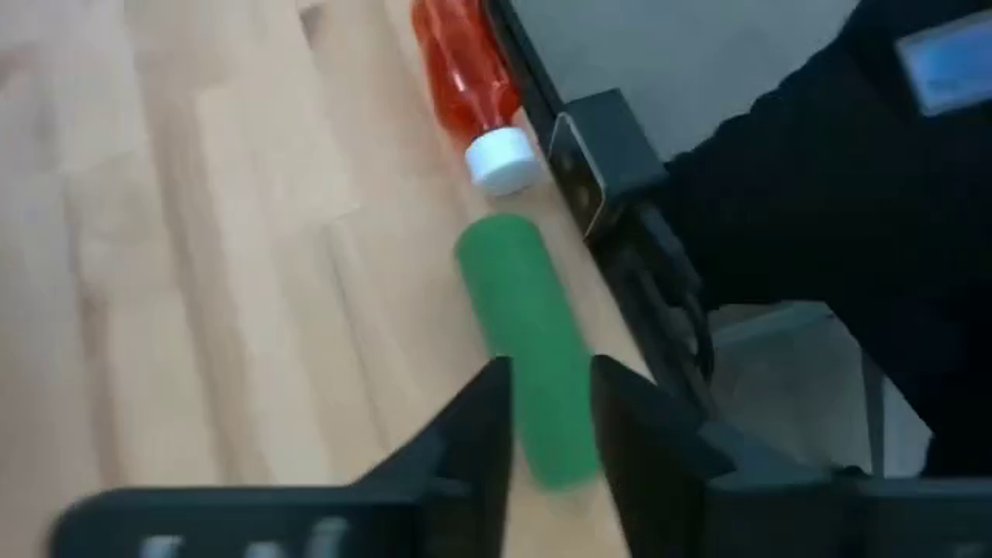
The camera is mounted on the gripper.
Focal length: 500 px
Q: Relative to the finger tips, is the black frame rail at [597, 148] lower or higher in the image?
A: Higher.
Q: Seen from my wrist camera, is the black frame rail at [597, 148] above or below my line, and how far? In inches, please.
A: 1.6 inches up.
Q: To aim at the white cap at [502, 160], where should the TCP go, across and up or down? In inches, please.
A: 0.4 inches left, 1.3 inches up.
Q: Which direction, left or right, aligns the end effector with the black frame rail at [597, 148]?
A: Right.
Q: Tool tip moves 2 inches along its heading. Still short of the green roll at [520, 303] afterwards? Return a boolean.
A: True
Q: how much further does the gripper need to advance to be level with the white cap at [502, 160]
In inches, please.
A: 4.6 inches.
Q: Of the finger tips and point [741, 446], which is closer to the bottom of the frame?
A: Point [741, 446].
